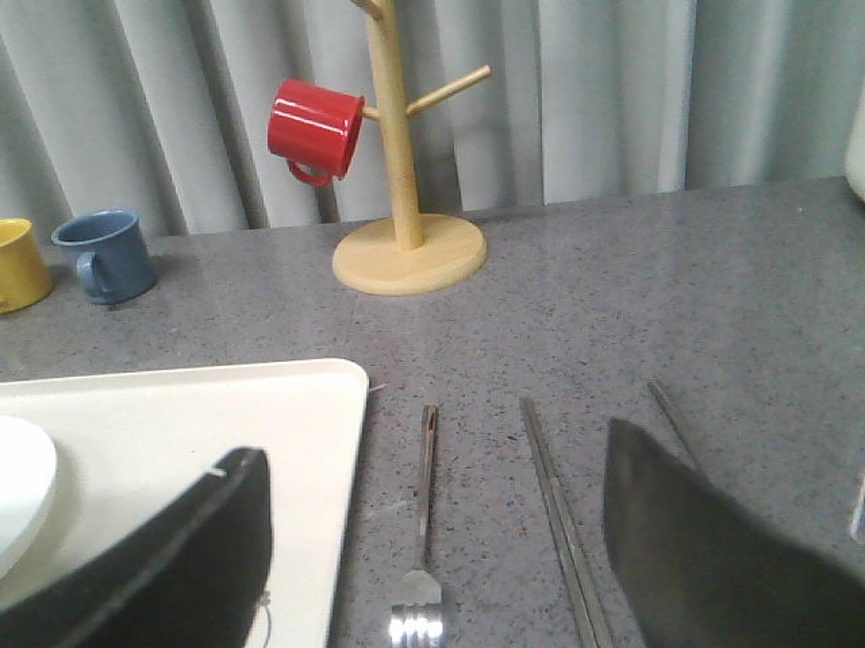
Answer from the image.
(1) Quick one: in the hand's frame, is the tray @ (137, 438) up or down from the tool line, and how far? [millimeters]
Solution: 168 mm down
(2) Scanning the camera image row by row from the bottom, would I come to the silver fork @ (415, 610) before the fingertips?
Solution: yes
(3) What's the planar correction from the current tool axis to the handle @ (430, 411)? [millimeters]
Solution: 4 mm left, then 149 mm down
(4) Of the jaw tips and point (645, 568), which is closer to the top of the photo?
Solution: the jaw tips
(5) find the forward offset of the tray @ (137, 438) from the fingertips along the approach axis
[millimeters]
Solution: roughly 291 mm
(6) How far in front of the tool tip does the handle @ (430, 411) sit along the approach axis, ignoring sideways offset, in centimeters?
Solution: roughly 29.4 cm
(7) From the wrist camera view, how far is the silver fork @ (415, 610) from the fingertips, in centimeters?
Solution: roughly 23.6 cm
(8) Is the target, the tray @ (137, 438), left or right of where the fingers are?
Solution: left
